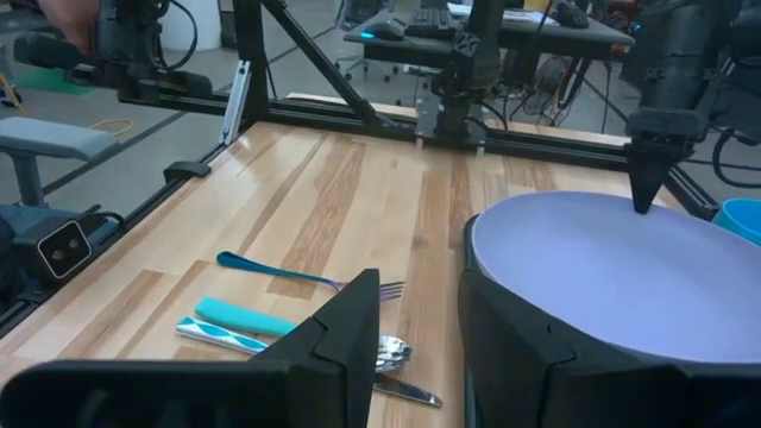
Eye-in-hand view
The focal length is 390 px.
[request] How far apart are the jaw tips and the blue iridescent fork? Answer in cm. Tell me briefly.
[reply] Close to 34.4 cm.
